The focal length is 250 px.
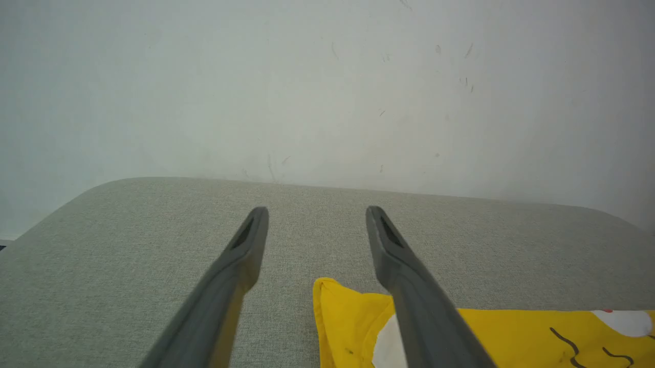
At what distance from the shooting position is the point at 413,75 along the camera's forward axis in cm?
50.6

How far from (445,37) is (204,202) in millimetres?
520

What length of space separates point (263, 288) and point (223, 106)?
41.6 cm

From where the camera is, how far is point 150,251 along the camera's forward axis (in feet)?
0.893

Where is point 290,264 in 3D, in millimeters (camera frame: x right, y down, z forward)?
(-36, 90, 261)

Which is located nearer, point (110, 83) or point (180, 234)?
point (180, 234)

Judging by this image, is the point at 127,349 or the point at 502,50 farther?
the point at 502,50

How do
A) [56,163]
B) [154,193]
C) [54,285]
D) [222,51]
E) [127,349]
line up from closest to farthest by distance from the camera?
1. [127,349]
2. [54,285]
3. [154,193]
4. [222,51]
5. [56,163]

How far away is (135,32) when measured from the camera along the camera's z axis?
0.448m

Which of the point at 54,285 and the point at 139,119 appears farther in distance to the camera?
the point at 139,119

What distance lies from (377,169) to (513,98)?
13.03 inches

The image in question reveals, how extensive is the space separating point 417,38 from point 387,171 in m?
0.290

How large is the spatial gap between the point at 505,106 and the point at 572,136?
0.692 feet

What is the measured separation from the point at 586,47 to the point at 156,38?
85.4 cm

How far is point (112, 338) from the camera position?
0.618ft

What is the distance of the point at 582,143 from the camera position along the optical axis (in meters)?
0.586

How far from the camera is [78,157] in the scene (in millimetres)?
564

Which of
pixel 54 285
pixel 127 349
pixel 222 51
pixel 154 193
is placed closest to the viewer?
pixel 127 349

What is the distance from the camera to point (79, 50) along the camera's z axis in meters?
0.458

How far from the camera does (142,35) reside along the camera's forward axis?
1.481 feet

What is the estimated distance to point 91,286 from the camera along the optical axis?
230 millimetres

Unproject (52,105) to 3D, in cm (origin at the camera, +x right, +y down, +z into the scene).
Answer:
(-58.1, -15.5, 50.5)

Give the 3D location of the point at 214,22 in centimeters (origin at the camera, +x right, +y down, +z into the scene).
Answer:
(-20.2, -28.4, 44.8)
